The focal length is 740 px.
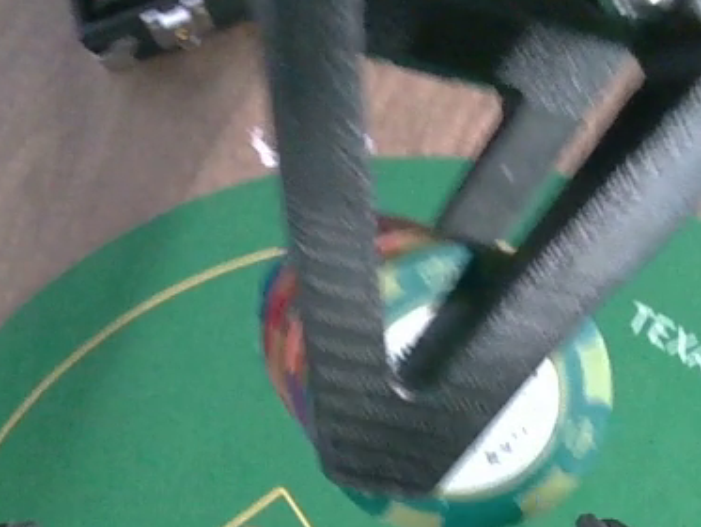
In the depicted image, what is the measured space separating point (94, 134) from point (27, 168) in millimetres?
37

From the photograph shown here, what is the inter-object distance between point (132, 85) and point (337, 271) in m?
0.300

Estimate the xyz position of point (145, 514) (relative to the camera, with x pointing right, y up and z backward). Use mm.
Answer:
(-83, -102, -290)

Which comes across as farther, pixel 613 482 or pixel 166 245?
pixel 166 245

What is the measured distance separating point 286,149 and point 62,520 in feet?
0.886

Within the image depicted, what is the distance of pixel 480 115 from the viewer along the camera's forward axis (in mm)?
328

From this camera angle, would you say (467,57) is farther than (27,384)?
No

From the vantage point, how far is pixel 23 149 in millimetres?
348

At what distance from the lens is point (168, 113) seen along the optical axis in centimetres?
34.5

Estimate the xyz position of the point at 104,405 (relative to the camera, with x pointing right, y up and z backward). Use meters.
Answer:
(-0.105, -0.061, -0.305)

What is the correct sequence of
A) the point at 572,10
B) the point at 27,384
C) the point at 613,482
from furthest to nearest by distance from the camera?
the point at 27,384, the point at 613,482, the point at 572,10

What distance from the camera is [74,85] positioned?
356mm

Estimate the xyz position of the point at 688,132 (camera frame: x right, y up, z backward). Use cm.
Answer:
(3.4, 1.3, -7.8)

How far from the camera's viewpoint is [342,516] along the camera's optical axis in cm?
28.2

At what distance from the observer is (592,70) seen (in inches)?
5.12

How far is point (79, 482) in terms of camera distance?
29.7 cm

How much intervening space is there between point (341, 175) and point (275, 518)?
235 millimetres

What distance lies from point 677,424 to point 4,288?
0.290 metres

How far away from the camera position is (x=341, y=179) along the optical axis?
0.079 metres

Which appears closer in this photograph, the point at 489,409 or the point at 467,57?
the point at 489,409

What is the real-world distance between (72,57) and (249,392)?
7.56 inches

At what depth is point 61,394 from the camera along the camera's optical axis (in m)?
0.309

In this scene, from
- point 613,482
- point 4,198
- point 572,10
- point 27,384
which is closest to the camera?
point 572,10
